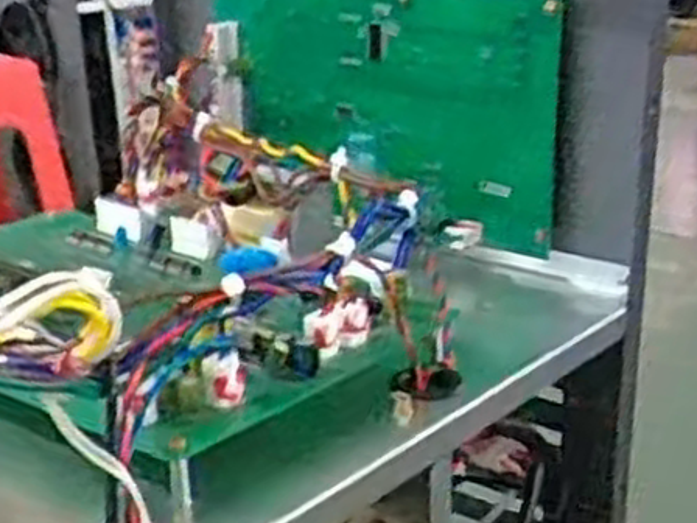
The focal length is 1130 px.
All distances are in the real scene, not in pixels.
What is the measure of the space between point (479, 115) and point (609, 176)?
72 mm

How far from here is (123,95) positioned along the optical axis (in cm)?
228.8

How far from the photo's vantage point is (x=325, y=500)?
0.38 m

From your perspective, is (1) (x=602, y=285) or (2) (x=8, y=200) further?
(2) (x=8, y=200)

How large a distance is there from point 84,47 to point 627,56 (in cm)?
180.7

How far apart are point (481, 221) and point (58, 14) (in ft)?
5.60

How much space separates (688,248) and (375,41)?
5.747 feet

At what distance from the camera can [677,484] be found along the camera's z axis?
1989 millimetres

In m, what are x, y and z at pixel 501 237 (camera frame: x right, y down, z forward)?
(0.079, -0.012, 0.580)

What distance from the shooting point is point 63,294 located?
326 mm

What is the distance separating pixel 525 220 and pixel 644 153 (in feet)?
0.24

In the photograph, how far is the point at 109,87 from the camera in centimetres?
226.6

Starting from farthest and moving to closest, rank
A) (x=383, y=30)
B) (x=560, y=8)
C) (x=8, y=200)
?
(x=8, y=200) > (x=383, y=30) > (x=560, y=8)

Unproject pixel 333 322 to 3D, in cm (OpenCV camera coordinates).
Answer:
(-0.6, 2.4, 43.0)

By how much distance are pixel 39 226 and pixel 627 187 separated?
12.05 inches

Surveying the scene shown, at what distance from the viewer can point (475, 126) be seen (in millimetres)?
576

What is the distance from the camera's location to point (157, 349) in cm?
37.5

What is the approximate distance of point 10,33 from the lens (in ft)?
7.41

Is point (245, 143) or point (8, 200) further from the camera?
point (8, 200)

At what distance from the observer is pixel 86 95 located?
2283 mm

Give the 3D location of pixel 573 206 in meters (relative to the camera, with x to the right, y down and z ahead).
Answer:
(0.115, -0.028, 0.573)

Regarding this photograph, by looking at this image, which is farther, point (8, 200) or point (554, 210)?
point (8, 200)

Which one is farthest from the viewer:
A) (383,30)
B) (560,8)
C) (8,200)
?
(8,200)
